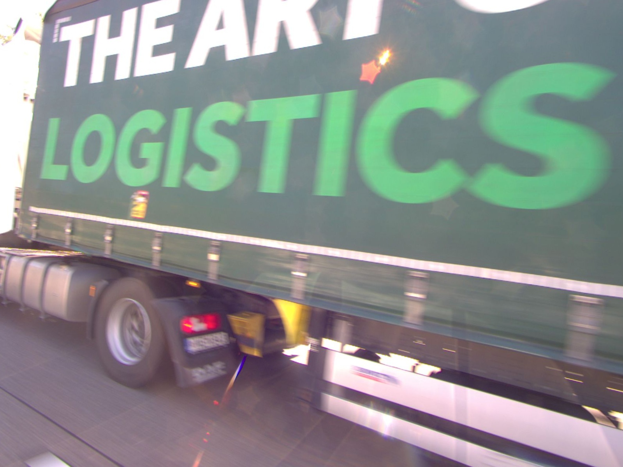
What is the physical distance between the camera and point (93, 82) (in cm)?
397

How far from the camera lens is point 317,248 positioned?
2.52 m

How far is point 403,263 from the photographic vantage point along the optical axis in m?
2.23

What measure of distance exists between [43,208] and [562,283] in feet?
16.1

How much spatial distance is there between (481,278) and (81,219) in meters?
3.74

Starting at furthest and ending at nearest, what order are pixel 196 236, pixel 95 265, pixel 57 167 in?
pixel 95 265 > pixel 57 167 > pixel 196 236

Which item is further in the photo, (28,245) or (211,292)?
(28,245)

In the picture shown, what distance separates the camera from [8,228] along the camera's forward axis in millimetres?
4639

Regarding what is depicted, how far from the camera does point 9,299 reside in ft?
14.8

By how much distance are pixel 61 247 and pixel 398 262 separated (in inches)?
143

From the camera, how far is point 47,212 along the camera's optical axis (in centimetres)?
423

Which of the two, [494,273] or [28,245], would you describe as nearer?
[494,273]

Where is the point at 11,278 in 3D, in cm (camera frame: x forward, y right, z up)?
(458, -374, -54)

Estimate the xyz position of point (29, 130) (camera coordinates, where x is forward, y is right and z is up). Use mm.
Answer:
(4526, -3436, 1204)

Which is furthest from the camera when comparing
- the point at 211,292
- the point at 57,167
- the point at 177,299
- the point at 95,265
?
the point at 95,265

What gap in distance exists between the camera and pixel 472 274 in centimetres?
208

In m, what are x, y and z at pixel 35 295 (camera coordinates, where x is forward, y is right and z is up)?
(4.48, -3.37, -0.74)

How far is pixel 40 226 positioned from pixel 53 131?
1.06 metres

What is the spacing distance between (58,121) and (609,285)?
5.07 m

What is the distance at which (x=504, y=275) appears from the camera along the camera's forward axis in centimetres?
200

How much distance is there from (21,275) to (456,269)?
4.95 m

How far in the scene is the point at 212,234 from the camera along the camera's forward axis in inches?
119

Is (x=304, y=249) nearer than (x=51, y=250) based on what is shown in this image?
Yes
